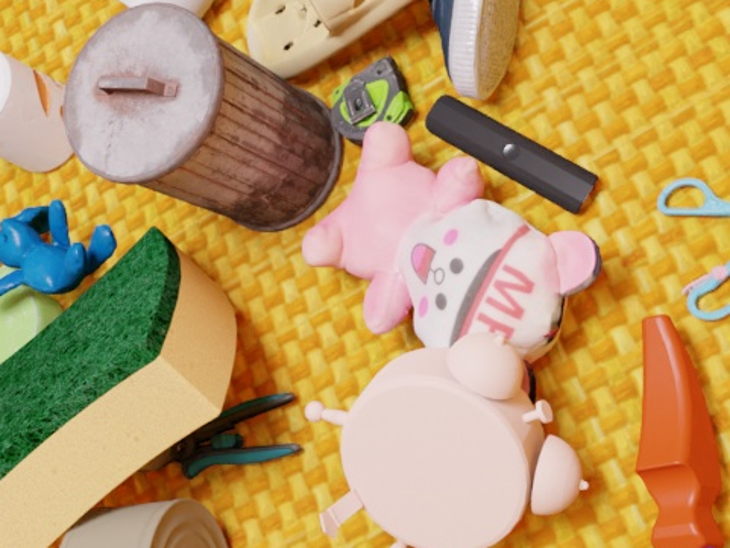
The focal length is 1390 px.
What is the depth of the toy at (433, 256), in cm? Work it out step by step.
Opposite edges: (333, 209), (551, 348)
Physical size ≈ 18.4 cm
Apparent size = sqrt((551 - 333)^2 + (348 - 209)^2) = 259 px
Distance = focal length * physical size / apparent size = 1390 * 18.4 / 259 = 98.7 cm
